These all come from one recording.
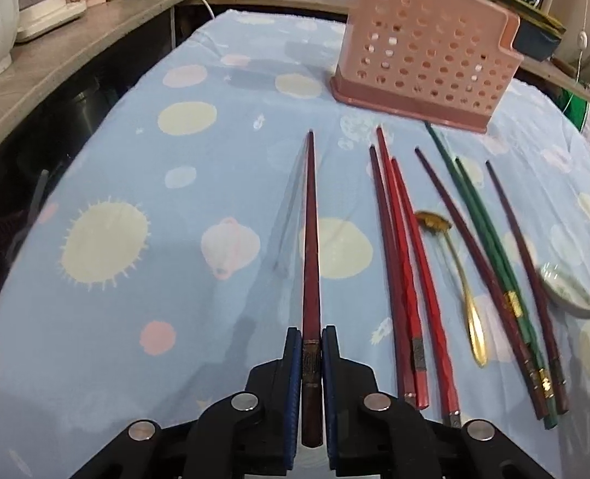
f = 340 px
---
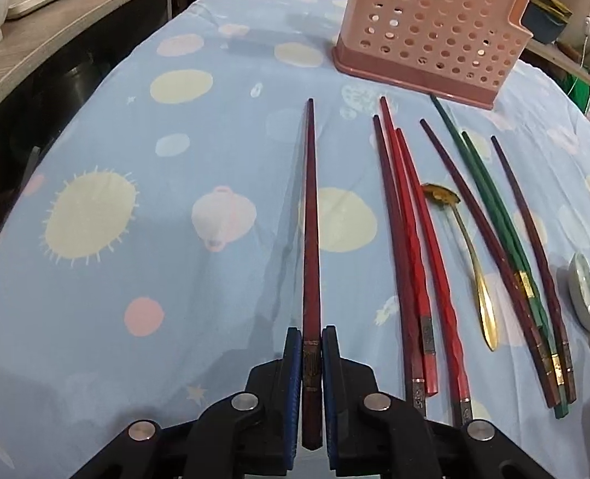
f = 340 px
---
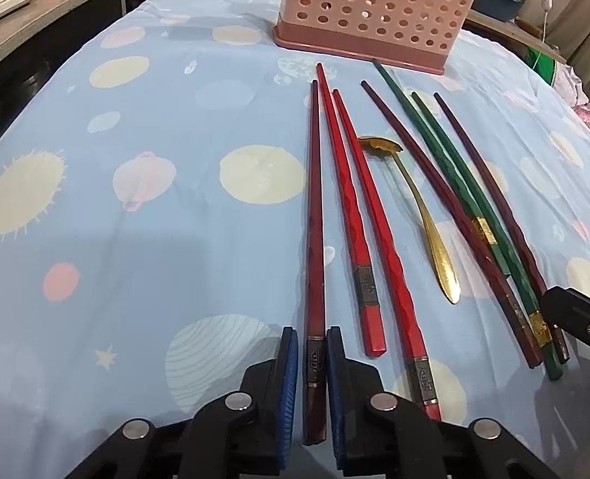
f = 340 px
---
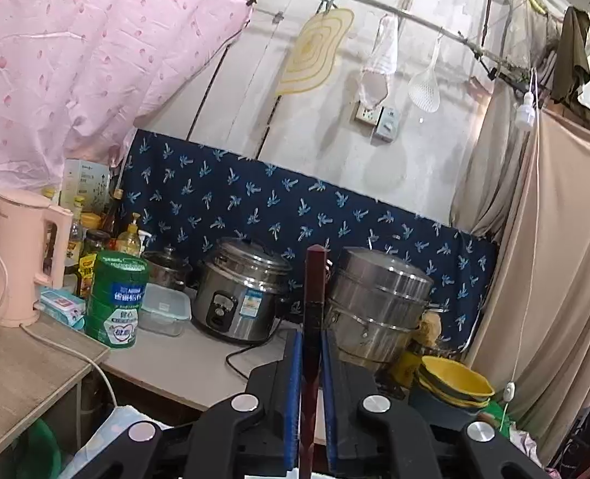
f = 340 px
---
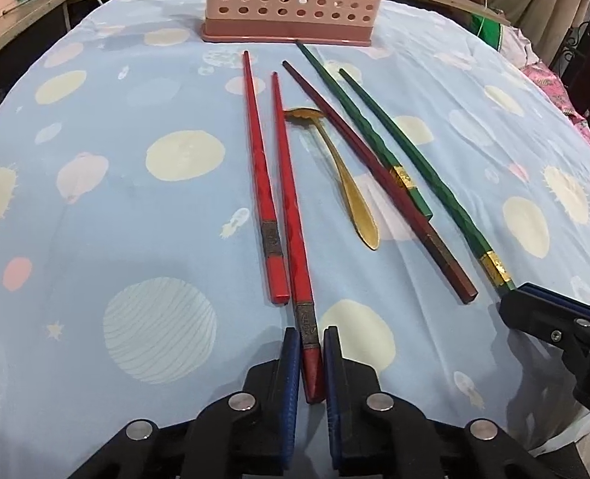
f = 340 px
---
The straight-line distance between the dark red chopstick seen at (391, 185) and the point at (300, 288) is 3.3 in.
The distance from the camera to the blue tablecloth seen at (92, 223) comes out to 5.8 in.
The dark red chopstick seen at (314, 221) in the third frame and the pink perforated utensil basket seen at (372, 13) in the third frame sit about 8.9 in from each other.
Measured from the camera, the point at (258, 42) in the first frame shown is 15.3 in away.
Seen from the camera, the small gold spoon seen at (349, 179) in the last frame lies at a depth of 7.1 in.
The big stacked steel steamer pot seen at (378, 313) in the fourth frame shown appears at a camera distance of 31.4 in.
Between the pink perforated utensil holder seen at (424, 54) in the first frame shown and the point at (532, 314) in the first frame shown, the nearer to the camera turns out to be the point at (532, 314) in the first frame shown.
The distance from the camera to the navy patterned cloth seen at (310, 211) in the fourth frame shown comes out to 44.7 in.
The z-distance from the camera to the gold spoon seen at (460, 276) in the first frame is 7.7 in.
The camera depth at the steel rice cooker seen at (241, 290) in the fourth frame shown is 34.0 in.
